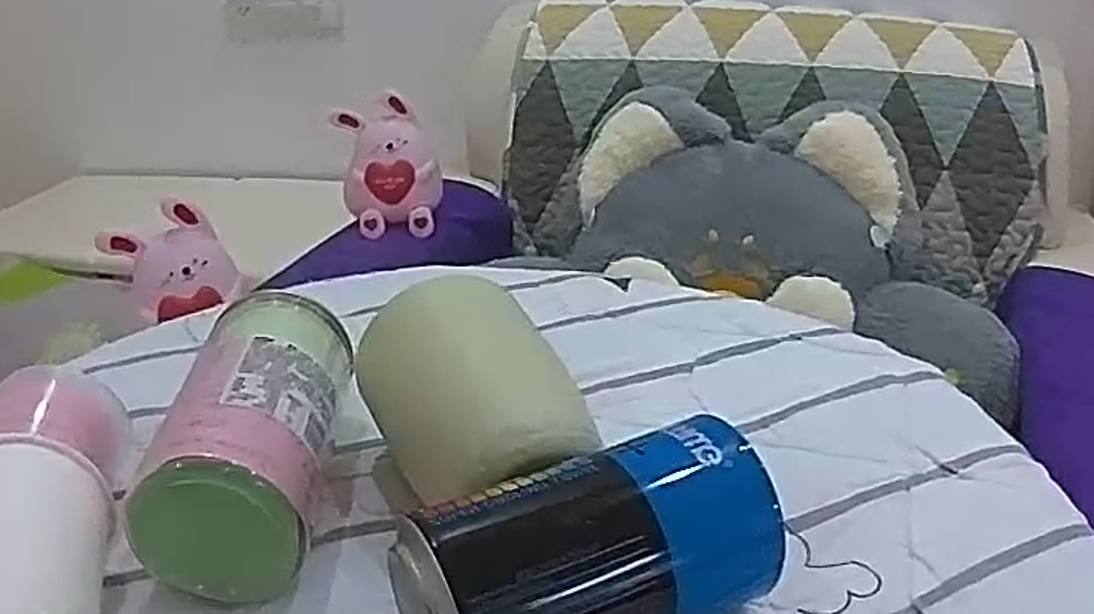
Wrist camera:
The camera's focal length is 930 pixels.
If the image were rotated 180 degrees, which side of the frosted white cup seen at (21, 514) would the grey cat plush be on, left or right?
Left.
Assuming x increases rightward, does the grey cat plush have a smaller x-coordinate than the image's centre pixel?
No.
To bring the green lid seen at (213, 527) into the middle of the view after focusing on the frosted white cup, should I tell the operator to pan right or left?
Right.
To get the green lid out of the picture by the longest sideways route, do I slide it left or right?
Right.
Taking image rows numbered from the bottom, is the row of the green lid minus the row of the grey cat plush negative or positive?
Negative.
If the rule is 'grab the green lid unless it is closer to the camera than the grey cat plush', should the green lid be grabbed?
No.
